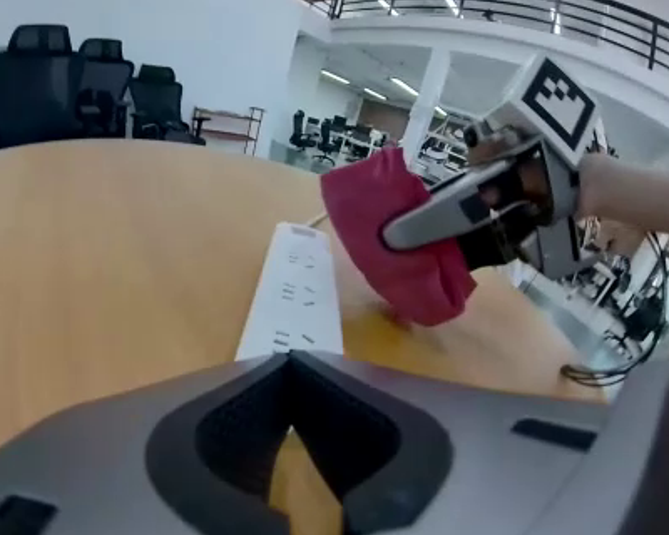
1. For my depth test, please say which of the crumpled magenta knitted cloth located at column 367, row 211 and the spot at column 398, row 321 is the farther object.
The spot at column 398, row 321.
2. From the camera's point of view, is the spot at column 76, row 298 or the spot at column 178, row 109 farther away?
The spot at column 178, row 109.
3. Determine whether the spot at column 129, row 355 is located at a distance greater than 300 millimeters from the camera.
No.
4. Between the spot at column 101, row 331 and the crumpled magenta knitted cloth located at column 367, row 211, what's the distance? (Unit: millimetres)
210 millimeters.
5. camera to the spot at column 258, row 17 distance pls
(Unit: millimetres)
1976 millimeters.
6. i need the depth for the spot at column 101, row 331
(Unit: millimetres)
122 millimeters.
